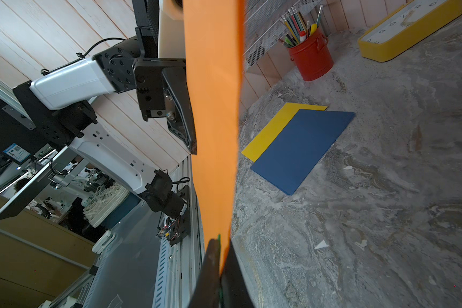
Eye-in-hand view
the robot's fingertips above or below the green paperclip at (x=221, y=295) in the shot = Above.
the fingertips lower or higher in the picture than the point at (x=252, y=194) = Lower.
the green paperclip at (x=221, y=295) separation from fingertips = 2.9 cm.
